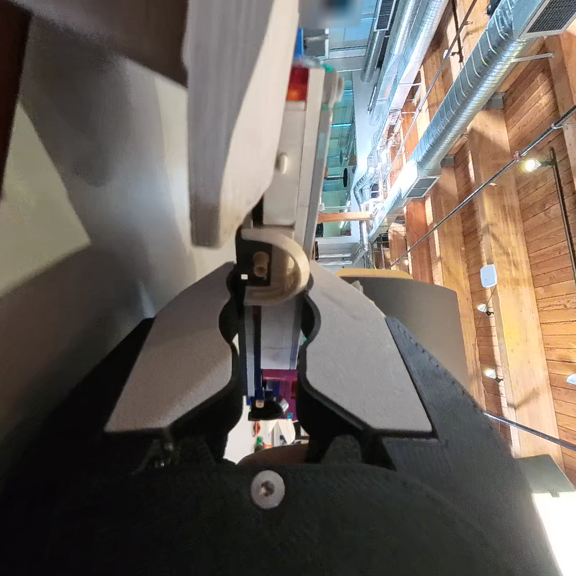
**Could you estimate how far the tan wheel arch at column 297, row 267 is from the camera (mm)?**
99 millimeters

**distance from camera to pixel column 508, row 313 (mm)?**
3376 millimeters

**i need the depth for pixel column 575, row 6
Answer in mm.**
2119 millimeters

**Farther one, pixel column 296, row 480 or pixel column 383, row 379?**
Pixel column 383, row 379

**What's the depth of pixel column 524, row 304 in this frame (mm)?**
3386 millimeters

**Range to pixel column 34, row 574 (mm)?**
40 millimeters

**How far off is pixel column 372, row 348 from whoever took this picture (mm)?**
84 millimeters

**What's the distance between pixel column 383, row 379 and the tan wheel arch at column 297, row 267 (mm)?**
43 millimeters

